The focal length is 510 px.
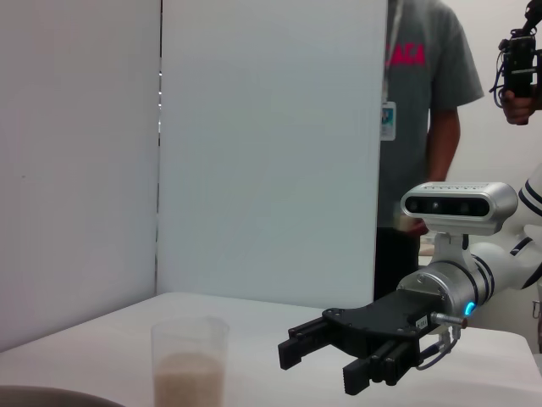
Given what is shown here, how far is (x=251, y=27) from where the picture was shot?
0.86 m

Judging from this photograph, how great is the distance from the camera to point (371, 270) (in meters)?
0.82

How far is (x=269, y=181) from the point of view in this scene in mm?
863

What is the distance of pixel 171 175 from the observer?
92.0 cm

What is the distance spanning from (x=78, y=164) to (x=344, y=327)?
48.8 cm

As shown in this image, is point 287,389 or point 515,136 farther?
point 515,136

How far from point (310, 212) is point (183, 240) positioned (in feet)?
0.78

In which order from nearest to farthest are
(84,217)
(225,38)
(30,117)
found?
(30,117)
(84,217)
(225,38)

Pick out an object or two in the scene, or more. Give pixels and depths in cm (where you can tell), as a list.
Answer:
- person [423, 111]
- cup [190, 360]: 40.9 cm

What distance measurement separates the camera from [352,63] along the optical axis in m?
0.81

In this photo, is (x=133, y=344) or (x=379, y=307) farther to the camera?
(x=133, y=344)

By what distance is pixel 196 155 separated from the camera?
0.90 metres

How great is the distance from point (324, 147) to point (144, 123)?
0.31 meters

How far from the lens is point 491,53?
1725mm

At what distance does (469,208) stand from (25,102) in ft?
1.68

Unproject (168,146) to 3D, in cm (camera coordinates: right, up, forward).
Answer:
(-17.3, 10.6, 91.9)

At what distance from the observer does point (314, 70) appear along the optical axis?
83.1cm

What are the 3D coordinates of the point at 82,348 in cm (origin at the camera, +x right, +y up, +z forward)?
(-21.9, -17.2, 62.5)
